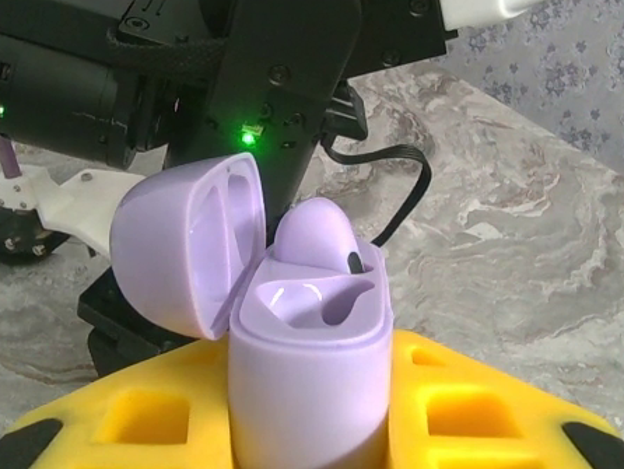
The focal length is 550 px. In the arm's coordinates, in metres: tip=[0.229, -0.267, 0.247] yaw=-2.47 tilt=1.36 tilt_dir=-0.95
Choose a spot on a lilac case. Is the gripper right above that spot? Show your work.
Lilac case: pixel (305, 312)
Going straight down, the gripper lands at: (309, 365)
Error right in the picture ≈ -0.005 m
Error up in the picture ≈ -0.005 m (as if seen from straight overhead; perspective puts the point's pixel above the landing spot)
Picture right, in the arm's axes = (cos(yaw), sin(yaw)) = (cos(-2.47), sin(-2.47)) = (-0.783, -0.622)
Picture up, in the arm's axes = (-sin(yaw), cos(yaw)) = (0.622, -0.783)
Move = error right · picture right + error up · picture up = -0.005 · (-0.783, -0.622) + (-0.005) · (0.622, -0.783) = (0.001, 0.007) m
Goal = tip + move = (0.229, -0.267) + (0.001, 0.007) = (0.230, -0.260) m
Length of the move = √(0.001² + 0.007²) = 0.007 m
Lined up (within 0.02 m)? 0.007 < 0.02, so yes
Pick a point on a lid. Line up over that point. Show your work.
Lid: pixel (188, 234)
Going straight down, the gripper lands at: (309, 365)
Error right in the picture ≈ -0.023 m
Error up in the picture ≈ -0.005 m (as if seen from straight overhead; perspective puts the point's pixel above the landing spot)
Picture right, in the arm's axes = (cos(yaw), sin(yaw)) = (cos(-2.47), sin(-2.47)) = (-0.783, -0.622)
Picture up, in the arm's axes = (-sin(yaw), cos(yaw)) = (0.622, -0.783)
Move = error right · picture right + error up · picture up = -0.023 · (-0.783, -0.622) + (-0.005) · (0.622, -0.783) = (0.015, 0.018) m
Goal = tip + move = (0.229, -0.267) + (0.015, 0.018) = (0.244, -0.249) m
Length of the move = √(0.015² + 0.018²) = 0.023 m
Lined up to begin with (within 0.02 m)? 0.023 ≥ 0.02, so no
